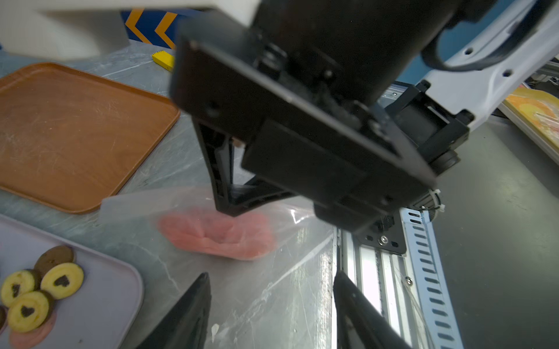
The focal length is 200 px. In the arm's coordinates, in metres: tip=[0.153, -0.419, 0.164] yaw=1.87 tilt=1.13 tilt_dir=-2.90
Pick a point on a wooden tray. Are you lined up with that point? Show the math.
Wooden tray: at (82, 125)
Where the gripper would land if it went straight down: (257, 309)
Gap right in the image: about -0.291 m
Gap up in the image: about 0.226 m
Image right, in the arm's axes = (cos(yaw), sin(yaw)) = (cos(1.87), sin(1.87)) = (-0.295, 0.956)
Image up, in the arm's axes = (-sin(yaw), cos(yaw)) = (-0.956, -0.295)
Move = gap right * image right + gap up * image up = -0.291 * (-0.295, 0.956) + 0.226 * (-0.956, -0.295) = (-0.130, -0.345) m
New position = tip + move = (0.153, -0.419) + (-0.130, -0.345) = (0.023, -0.764) m
Length of the move = sqrt((-0.130)^2 + (-0.345)^2) = 0.369 m
Lined up (within 0.02 m)? 0.369 >= 0.02, so no
